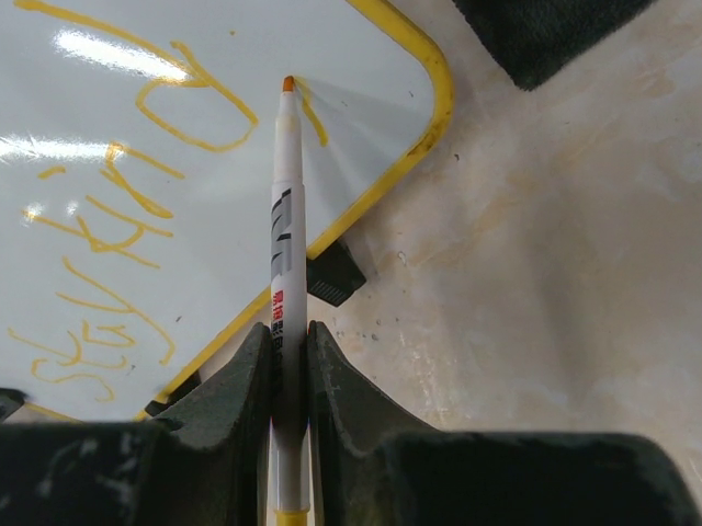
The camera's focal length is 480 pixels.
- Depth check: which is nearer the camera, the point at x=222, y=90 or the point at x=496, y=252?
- the point at x=222, y=90
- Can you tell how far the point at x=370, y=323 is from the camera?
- 8.7 in
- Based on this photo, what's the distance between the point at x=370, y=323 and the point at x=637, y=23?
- 5.8 in
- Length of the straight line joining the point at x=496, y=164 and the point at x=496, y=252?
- 1.3 in
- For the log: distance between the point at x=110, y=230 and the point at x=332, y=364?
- 5.4 in
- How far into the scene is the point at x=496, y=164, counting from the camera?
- 7.2 in
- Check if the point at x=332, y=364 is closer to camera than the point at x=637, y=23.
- yes
